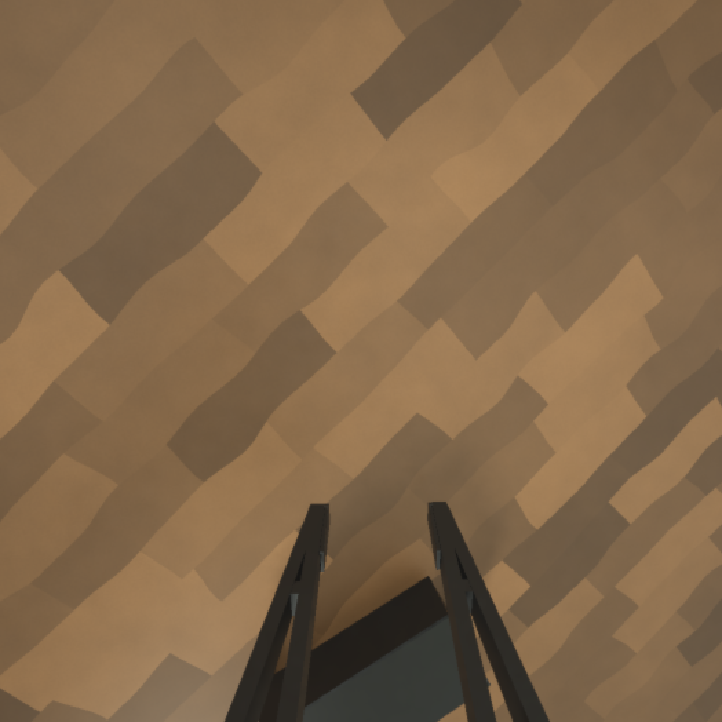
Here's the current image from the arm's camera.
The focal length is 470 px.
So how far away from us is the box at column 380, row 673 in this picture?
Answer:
~21.3 cm
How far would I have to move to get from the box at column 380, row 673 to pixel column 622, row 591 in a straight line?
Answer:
~15.3 cm
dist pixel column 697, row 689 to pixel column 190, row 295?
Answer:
~38.7 cm
